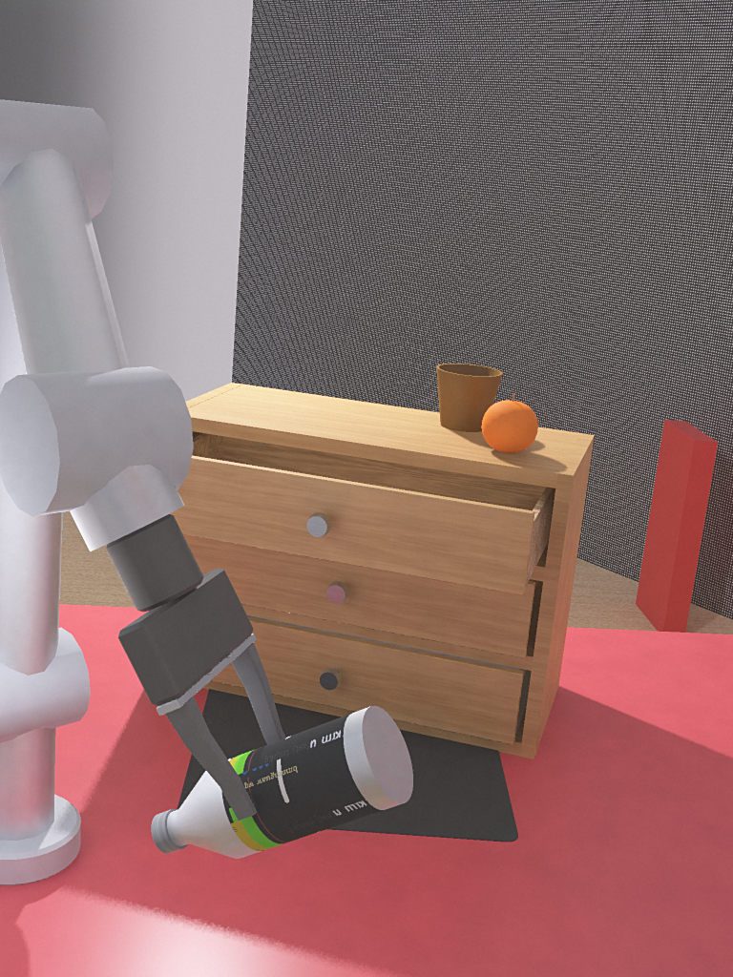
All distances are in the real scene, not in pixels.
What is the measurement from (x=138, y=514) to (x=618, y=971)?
0.646 m

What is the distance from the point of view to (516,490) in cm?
154.2

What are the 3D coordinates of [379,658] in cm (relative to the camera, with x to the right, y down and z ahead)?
(1.6, 21.2, 150.4)

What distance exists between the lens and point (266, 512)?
1.388 meters

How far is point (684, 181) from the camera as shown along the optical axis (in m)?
4.433

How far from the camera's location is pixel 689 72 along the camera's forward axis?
4366 mm

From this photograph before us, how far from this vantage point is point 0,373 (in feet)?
3.400

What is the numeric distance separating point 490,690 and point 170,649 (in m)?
0.735

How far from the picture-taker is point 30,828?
1.173 m

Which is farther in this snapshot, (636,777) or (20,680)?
(636,777)

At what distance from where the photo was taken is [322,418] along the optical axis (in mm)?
1566

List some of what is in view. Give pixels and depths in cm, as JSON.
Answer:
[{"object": "cup", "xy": [466, 395], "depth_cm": 154.0}]

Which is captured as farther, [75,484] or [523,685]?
[523,685]

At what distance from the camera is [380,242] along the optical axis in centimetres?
575.2

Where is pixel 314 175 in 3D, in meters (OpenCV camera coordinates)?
(-0.261, -1.576, 6.074)

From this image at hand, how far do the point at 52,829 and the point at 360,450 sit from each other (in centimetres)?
55.4

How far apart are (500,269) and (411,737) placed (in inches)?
153.79

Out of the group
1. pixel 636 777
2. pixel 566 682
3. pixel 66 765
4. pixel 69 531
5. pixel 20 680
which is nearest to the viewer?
pixel 20 680
